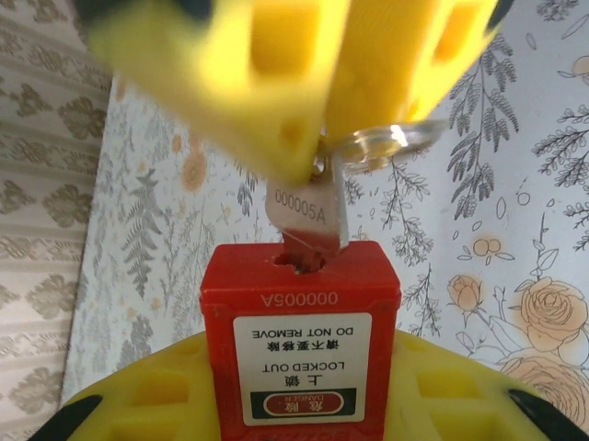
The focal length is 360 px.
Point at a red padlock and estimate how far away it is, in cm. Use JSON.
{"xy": [301, 342], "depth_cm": 6.9}
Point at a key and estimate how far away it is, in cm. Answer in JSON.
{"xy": [307, 213], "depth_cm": 6.7}
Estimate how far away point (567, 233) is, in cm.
16.8
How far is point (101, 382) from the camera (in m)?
0.07
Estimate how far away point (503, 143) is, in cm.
19.1
